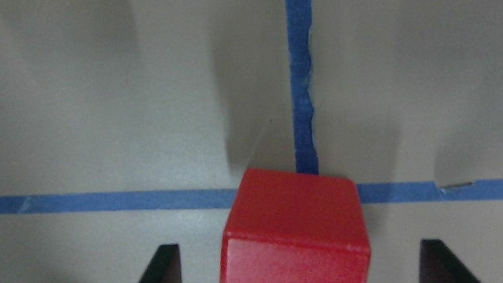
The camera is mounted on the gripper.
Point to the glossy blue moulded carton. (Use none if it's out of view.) none
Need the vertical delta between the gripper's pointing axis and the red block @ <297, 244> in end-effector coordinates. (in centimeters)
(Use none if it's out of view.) 1.7 up
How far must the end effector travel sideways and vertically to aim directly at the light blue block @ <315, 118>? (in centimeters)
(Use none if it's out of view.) none
